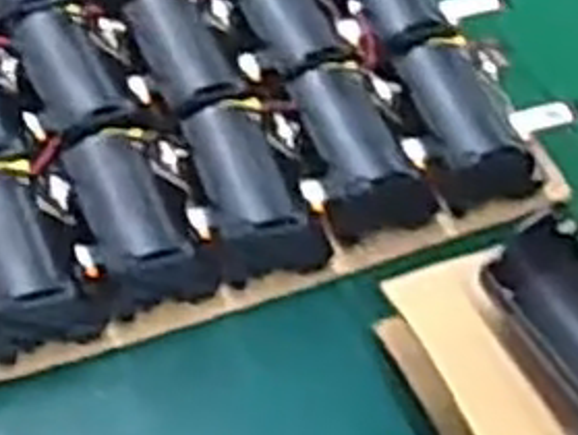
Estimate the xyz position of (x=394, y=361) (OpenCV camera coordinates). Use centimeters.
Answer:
(4.1, 5.5, 54.5)

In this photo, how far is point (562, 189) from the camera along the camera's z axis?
60.4 cm

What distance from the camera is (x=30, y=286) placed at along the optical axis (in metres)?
0.500

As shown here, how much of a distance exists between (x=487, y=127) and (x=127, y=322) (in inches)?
6.72

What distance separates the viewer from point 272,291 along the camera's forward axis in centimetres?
56.4

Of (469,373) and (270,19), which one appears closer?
(469,373)

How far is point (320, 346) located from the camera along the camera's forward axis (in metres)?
0.550

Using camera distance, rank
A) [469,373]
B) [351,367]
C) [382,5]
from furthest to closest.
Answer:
[382,5], [351,367], [469,373]

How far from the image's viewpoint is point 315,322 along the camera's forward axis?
55.8cm

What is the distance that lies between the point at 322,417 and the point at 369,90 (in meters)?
0.141

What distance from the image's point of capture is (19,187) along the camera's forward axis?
523 millimetres

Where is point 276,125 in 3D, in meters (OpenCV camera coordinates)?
(-0.005, -0.038, 0.575)

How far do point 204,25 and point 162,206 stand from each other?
9.9 cm

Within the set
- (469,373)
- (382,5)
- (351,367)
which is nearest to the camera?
(469,373)

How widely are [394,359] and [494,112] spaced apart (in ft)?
0.382

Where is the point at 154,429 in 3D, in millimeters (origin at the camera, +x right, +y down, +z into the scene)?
(-52, 81, 532)

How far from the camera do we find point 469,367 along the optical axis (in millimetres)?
497

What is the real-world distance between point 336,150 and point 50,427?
15.8 cm

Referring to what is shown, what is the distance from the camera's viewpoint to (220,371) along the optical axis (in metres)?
0.544

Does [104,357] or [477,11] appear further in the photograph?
[477,11]

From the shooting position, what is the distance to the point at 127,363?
54.0 centimetres

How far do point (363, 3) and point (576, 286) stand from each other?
0.561 feet
